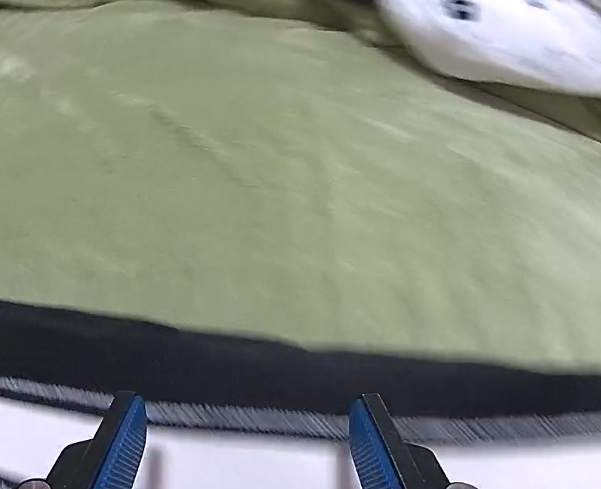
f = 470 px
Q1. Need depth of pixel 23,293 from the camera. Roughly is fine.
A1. 0.19m.

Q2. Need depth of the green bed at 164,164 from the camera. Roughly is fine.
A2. 0.27m.

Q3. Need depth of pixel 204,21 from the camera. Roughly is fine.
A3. 0.45m.

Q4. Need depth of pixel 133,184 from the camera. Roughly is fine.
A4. 0.25m.

